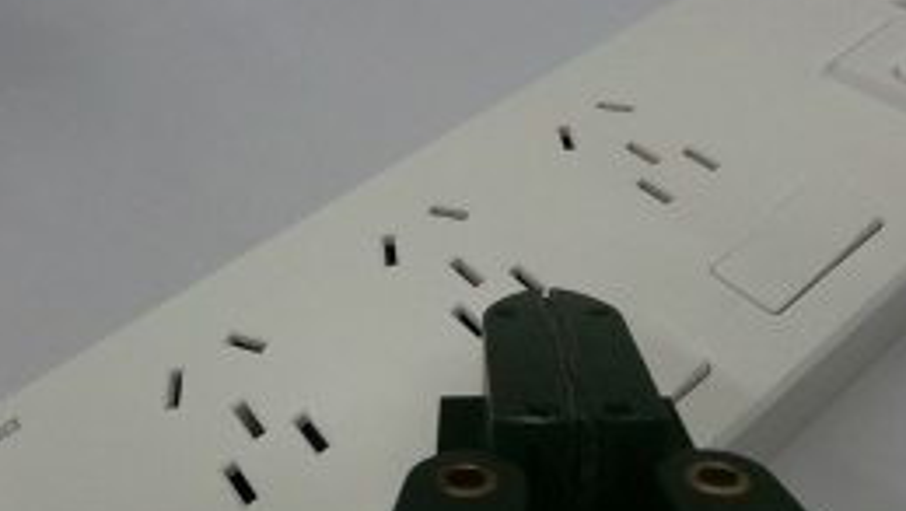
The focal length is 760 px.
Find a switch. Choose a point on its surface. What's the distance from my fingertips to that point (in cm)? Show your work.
Where the fingertips would meet: at (541, 351), depth: about 11.2 cm
Switch: at (820, 229), depth: about 12.9 cm
Ahead = object depth - fingertip depth = 12.9 - 11.2 = 1.7 cm
Right of the fingertips: about 4.9 cm
Down from the fingertips: about -2.0 cm
Straight-line distance = sqrt(ahead^2 + right^2 + down^2) = sqrt(1.7^2 + 4.9^2 + (-2.0)^2) = 5.6 cm
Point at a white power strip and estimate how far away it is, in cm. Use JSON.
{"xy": [757, 176], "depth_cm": 13.9}
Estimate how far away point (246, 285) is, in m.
0.137
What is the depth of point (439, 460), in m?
0.075
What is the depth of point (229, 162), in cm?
20.1
